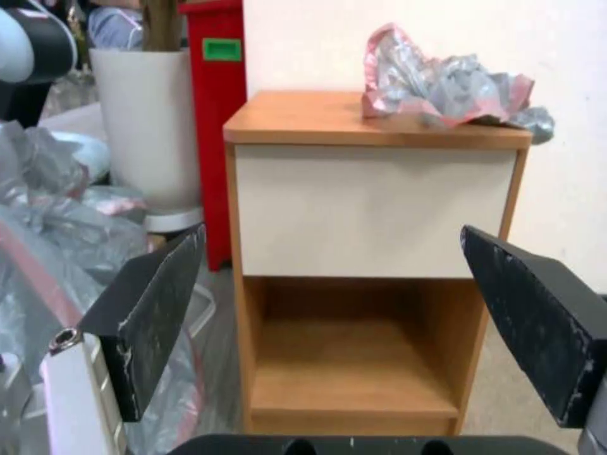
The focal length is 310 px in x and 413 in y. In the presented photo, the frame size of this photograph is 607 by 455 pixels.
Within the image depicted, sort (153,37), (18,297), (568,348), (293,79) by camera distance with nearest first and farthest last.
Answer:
(568,348) < (18,297) < (293,79) < (153,37)

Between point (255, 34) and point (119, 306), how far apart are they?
67.4 centimetres

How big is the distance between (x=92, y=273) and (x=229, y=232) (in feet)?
1.177

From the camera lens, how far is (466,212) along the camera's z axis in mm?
416

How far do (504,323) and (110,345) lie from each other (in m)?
0.110

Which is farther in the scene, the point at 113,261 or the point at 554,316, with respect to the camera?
the point at 113,261

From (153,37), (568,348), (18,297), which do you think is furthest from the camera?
(153,37)

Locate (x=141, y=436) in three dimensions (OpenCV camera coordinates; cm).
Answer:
(-28.1, 27.1, 52.7)

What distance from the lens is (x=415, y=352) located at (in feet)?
2.099

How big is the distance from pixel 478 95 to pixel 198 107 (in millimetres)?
694

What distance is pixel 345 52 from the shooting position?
669 millimetres

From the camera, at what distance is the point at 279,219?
0.419 metres

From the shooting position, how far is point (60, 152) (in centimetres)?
83.1

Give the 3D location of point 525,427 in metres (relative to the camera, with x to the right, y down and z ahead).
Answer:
(0.435, 0.295, 0.601)

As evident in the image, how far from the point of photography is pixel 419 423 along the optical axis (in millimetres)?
559

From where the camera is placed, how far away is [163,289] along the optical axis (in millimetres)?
89

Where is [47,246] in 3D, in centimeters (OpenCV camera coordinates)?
(-42.9, 2.4, 50.9)

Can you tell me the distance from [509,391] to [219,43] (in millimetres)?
910

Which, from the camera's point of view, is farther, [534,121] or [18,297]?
[18,297]

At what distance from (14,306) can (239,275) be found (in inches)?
15.35

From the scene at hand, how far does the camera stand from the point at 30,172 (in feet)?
2.673

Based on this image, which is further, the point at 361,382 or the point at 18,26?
the point at 18,26

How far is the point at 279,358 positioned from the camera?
0.625 meters
